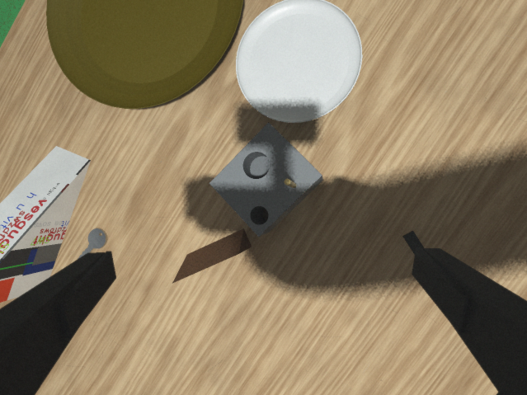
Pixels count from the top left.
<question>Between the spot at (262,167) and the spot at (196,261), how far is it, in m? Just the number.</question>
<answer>0.121</answer>
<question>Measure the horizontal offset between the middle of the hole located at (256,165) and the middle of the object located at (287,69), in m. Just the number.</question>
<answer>0.122</answer>
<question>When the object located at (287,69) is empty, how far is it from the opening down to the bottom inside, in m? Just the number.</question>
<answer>0.008</answer>
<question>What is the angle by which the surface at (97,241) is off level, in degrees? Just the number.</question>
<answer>0</answer>
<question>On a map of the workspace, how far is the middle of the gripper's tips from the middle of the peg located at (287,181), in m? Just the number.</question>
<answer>0.039</answer>
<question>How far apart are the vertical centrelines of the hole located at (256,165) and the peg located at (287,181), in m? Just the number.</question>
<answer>0.040</answer>
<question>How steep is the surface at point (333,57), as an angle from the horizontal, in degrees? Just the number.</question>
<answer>0</answer>
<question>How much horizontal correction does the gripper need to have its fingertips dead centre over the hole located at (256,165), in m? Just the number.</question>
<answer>0.072</answer>
